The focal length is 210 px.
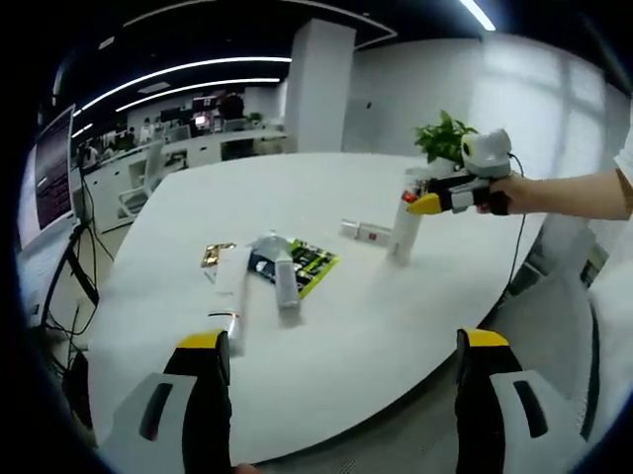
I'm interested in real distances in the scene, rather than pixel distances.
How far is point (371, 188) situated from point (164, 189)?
32.33 inches

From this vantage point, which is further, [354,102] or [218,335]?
[354,102]

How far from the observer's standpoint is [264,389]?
17.3 cm

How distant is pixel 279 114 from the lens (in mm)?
4710

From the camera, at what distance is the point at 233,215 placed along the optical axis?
1.524 ft

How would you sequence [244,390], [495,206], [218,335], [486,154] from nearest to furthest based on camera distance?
[218,335]
[244,390]
[486,154]
[495,206]

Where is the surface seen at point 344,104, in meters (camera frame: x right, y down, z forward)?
(0.104, -1.989, 2.519)

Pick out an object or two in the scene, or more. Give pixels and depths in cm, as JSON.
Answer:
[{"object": "potted plant", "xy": [445, 138], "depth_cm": 87.0}, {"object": "green packet", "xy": [315, 265], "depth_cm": 34.7}, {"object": "small bottle", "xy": [366, 231], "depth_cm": 41.2}, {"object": "white table", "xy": [396, 326], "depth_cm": 26.1}, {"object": "white bottle", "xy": [404, 235], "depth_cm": 33.6}]

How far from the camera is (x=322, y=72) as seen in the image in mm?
2056

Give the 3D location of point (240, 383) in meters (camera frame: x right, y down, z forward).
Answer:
(-0.105, 0.153, 0.172)

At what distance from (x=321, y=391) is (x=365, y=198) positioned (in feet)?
1.747

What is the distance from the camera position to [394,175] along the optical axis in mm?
908

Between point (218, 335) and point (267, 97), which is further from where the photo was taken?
point (267, 97)

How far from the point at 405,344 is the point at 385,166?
0.989 metres

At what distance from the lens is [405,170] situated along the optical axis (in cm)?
103.3

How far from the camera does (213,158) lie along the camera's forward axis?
1831 mm

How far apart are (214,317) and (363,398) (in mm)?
193

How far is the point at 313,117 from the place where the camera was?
2428 mm
